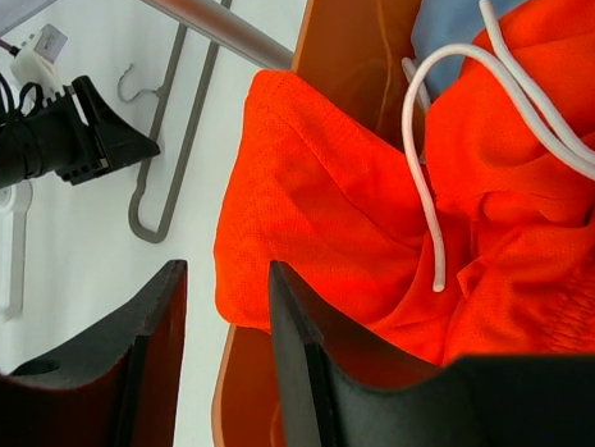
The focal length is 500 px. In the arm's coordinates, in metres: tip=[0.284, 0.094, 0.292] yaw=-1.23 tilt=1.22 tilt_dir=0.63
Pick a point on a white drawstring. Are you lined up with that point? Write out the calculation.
White drawstring: at (568, 149)
Spot straight below the gripper: (407, 296)
Offset right in the image ~ 0.084 m
Offset up in the image ~ 0.059 m
Image right, in the arm's axes = (cos(yaw), sin(yaw)) = (cos(-1.23), sin(-1.23)) = (0.334, -0.942)
Image up, in the arm's axes = (-sin(yaw), cos(yaw)) = (0.942, 0.334)
Move = offset right * image right + offset up * image up = 0.084 * (0.334, -0.942) + 0.059 * (0.942, 0.334) = (0.084, -0.059) m
Target = tip + move = (0.284, 0.094) + (0.084, -0.059) = (0.368, 0.035) m
Distance to move = sqrt(0.084**2 + (-0.059)**2) = 0.103 m
Lined up (within 0.02 m)? 0.103 >= 0.02, so no
